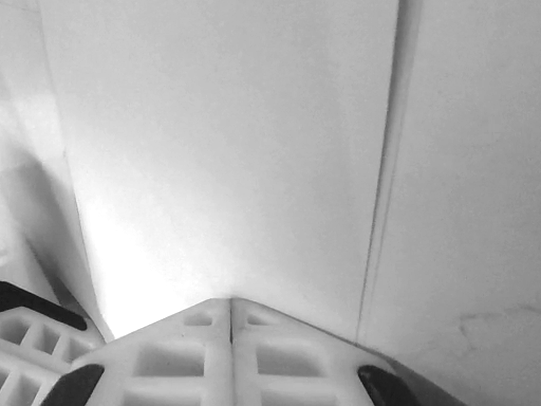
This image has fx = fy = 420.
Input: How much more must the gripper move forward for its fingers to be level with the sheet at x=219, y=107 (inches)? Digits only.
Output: 0.2
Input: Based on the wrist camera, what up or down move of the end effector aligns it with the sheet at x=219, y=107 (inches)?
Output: up by 1.9
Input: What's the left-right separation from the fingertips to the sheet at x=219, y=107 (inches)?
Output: left by 0.1
